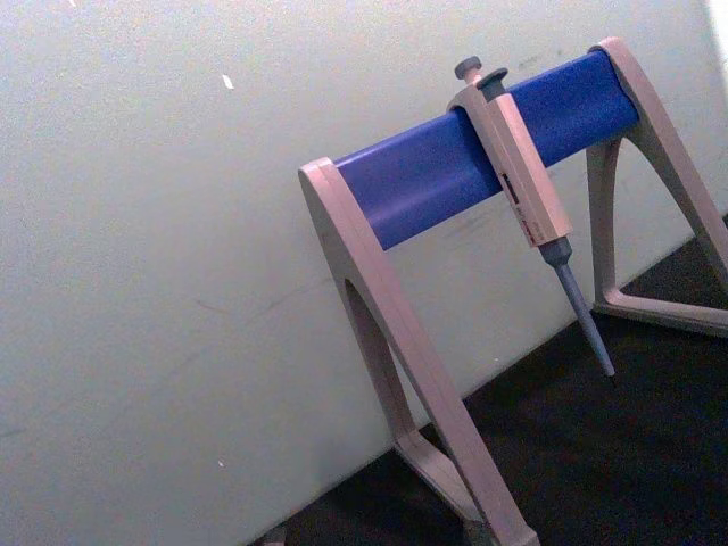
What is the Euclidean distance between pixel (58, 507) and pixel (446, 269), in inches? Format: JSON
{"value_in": 14.8}

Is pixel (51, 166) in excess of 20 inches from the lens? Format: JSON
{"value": false}

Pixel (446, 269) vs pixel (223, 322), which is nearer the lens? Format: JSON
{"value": "pixel (223, 322)"}

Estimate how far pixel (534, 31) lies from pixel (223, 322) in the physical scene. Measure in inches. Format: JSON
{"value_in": 15.0}

